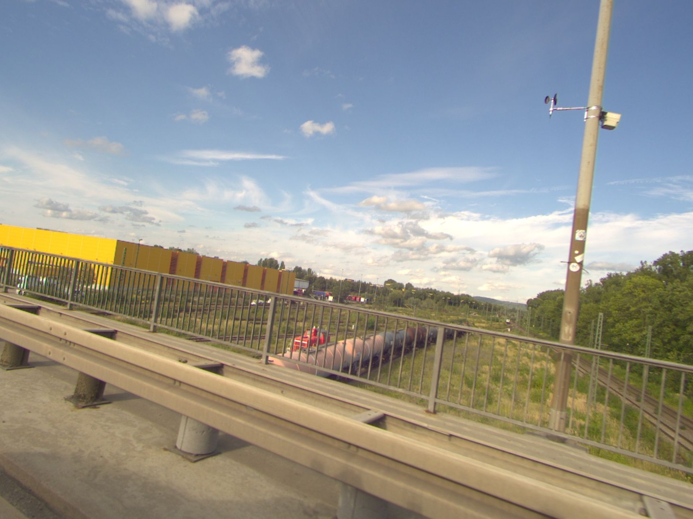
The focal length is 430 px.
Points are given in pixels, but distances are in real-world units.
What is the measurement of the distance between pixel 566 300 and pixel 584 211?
3.09 feet

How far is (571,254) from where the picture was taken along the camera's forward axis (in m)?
4.60

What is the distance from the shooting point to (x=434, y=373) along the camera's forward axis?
58.7 metres

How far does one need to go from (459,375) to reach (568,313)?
58151 millimetres

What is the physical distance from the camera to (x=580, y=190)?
464 centimetres

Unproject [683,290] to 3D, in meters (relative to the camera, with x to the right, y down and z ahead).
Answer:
(62.92, 5.68, 81.85)

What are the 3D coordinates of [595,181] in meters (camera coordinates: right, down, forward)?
(2.65, -0.80, 4.66)

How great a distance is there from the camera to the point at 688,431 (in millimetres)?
48591

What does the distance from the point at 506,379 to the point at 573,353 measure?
60.2m

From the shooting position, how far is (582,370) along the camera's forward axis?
4.19 m

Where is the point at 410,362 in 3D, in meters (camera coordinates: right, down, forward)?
(9.80, 15.33, 65.98)

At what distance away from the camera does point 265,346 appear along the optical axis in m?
59.9

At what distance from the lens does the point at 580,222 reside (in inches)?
182

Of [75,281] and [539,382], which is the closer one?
[75,281]

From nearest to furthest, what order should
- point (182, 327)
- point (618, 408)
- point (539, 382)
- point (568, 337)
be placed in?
point (568, 337) < point (182, 327) < point (618, 408) < point (539, 382)

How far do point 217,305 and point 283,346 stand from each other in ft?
193

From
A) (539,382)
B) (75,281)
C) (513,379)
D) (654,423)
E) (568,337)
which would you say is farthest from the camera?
(513,379)

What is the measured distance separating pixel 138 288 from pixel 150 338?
173 feet

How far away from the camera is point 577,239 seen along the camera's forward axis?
462cm

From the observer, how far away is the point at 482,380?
5252 cm

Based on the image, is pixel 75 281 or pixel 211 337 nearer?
pixel 75 281

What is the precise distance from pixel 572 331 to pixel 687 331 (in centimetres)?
9866

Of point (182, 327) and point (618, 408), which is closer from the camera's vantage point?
point (182, 327)
